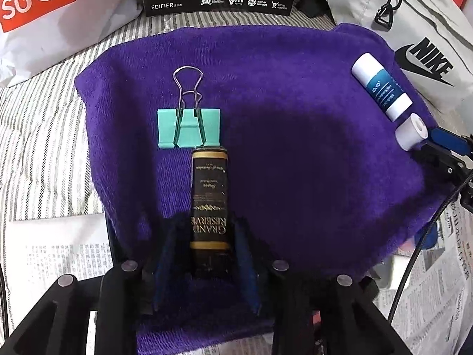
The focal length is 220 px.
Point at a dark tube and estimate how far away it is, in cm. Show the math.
Location: (211, 207)
Edge pixels: (208, 147), (211, 277)
Apparent size = sqrt((211 - 208)^2 + (277 - 147)^2) = 130 px
Actual size ≈ 7.8 cm
Depth = focal length * actual size / apparent size = 220 * 7.8 / 130 = 13.2 cm
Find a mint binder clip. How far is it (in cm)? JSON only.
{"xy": [188, 128], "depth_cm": 14.0}
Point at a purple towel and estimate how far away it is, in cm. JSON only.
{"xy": [295, 143], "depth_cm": 15.2}
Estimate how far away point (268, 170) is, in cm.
14.3
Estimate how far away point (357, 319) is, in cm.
4.7
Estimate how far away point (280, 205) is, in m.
0.13
